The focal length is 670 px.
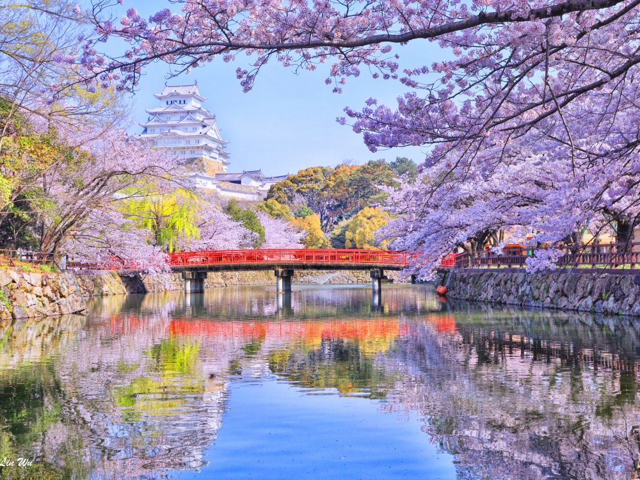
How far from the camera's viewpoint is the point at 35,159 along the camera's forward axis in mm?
19195

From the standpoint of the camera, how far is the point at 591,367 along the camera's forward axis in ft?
34.4

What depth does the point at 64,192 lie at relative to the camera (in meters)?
21.1

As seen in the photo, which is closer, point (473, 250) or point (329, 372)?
point (329, 372)

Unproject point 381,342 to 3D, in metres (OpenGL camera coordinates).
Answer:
(1.35, -2.25, -14.67)

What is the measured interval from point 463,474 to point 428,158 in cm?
510

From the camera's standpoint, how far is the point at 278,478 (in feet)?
18.4

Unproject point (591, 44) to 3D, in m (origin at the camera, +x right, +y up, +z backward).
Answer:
(3.54, 2.55, -8.62)

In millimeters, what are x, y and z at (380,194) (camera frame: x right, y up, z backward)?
(6007, 4476, -65966)

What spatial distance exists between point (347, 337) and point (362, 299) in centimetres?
1682

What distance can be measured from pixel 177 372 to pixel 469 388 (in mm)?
4597

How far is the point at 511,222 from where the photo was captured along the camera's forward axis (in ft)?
72.2

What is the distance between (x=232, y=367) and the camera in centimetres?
1117

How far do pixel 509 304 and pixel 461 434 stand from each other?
63.6 feet

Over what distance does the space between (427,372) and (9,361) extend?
720 centimetres

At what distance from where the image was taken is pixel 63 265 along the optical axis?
30.3m

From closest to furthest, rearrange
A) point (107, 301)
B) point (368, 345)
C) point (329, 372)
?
1. point (329, 372)
2. point (368, 345)
3. point (107, 301)

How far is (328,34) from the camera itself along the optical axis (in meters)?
6.49

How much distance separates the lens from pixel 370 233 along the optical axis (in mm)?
56120

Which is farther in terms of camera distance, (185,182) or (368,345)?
(185,182)

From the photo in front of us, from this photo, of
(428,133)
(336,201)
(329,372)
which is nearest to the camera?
(428,133)

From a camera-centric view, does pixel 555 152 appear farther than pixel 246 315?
No

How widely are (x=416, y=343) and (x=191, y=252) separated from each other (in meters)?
24.2
